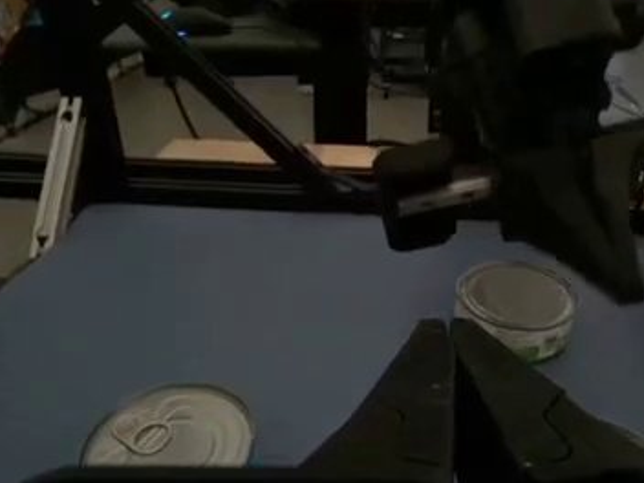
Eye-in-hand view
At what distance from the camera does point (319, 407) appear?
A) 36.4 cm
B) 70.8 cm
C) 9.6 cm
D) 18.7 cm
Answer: A) 36.4 cm
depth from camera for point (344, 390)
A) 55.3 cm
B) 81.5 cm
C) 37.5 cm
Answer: C) 37.5 cm
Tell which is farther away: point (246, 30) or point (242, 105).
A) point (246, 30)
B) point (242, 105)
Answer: A) point (246, 30)
